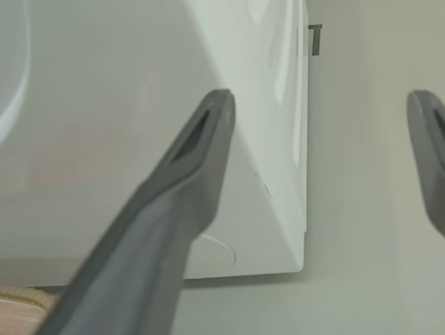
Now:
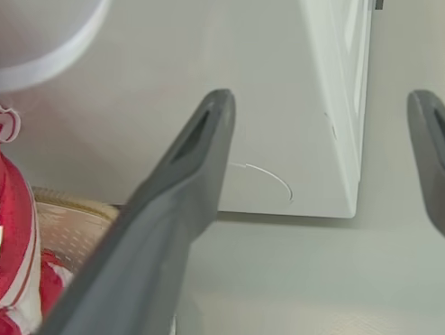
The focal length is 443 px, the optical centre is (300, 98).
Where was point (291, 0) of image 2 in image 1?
[206, 75]
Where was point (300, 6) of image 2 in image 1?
[216, 80]
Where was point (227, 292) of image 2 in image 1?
out of view
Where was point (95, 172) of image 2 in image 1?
[31, 252]
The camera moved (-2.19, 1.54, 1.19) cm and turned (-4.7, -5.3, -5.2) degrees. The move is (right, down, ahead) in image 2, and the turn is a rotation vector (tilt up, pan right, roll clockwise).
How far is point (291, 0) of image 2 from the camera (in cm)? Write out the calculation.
Match in image 1: (206, 75)
Lens distortion: small
With the camera's turn undone = (206, 75) rotated by (4.7, 5.3, 5.2) degrees = (252, 32)
Parallax in x = 252 − 291 = -39 px
Pixels from centre = 252 − 300 = -48 px
Depth = (focal length × move right − pixels from centre × move ahead) ÷ parallax = (443 × (-2.19) − (-48) × 1.19) ÷ (-39) = (-970.17 − (-57.12)) ÷ (-39) = -913.05 ÷ (-39) = 23.4 cm
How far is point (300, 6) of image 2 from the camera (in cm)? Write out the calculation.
Match in image 1: (216, 80)
Lens distortion: small
With the camera's turn undone = (216, 80) rotated by (4.7, 5.3, 5.2) degrees = (261, 38)
Parallax in x = 261 − 300 = -39 px
Pixels from centre = 261 − 300 = -39 px
Depth = (focal length × move right − pixels from centre × move ahead) ÷ parallax = (443 × (-2.19) − (-39) × 1.19) ÷ (-39) = (-970.17 − (-46.41)) ÷ (-39) = -923.76 ÷ (-39) = 23.7 cm
